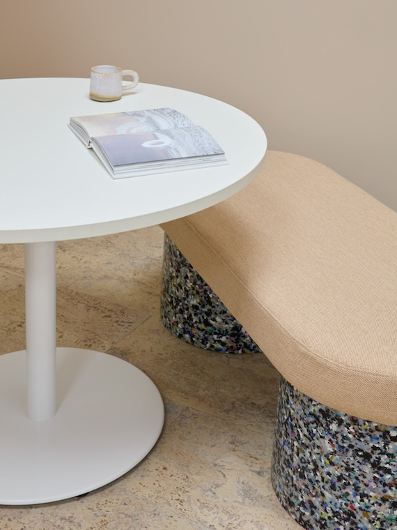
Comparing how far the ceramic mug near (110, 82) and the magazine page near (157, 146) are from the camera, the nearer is the magazine page.
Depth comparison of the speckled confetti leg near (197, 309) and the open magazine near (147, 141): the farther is the speckled confetti leg.
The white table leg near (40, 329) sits 2.5 metres from the camera.
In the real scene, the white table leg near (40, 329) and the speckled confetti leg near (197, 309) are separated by 0.6 metres, point to point.
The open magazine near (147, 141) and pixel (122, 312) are 1.0 metres apart.
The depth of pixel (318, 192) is 2.7 metres.
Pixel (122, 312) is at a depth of 3.1 metres.
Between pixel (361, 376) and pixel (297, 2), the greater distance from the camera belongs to pixel (297, 2).
